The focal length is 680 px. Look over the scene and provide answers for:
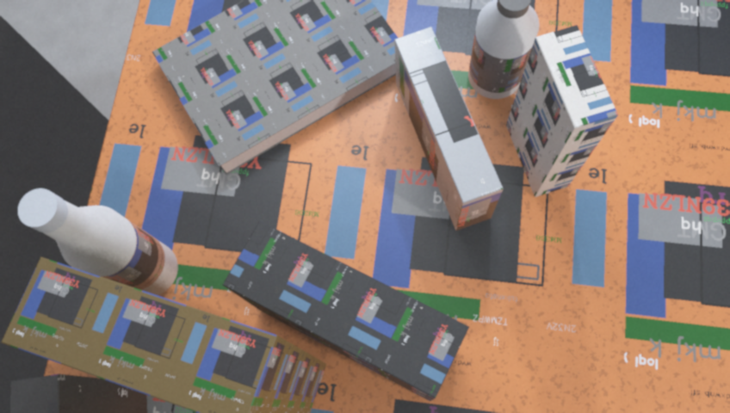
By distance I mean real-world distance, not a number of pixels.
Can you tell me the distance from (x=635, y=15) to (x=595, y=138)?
0.27m

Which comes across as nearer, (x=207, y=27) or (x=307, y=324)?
(x=307, y=324)

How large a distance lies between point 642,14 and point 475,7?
0.624 ft

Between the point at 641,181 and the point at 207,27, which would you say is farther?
the point at 207,27

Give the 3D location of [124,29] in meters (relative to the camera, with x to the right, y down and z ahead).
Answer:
(-0.613, -0.451, 1.729)

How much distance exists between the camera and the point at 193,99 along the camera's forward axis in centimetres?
75.3

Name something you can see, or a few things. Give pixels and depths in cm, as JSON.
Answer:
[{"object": "box", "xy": [347, 311], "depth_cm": 54.8}, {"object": "bottle", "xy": [101, 242], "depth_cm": 56.9}]

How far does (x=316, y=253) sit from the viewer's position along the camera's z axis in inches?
22.20

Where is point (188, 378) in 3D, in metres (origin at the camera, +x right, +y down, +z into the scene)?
(-0.111, 0.108, 0.426)

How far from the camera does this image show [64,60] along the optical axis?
1.71 metres

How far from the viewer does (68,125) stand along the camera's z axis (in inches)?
52.20

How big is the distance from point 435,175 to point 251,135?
0.666ft

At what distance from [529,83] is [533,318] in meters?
0.24

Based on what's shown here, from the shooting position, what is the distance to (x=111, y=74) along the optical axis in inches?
66.67

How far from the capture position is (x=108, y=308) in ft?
1.45

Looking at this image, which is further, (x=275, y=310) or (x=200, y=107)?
(x=200, y=107)

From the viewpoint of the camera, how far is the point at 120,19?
1.74 meters

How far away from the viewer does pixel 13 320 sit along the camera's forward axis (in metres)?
0.44
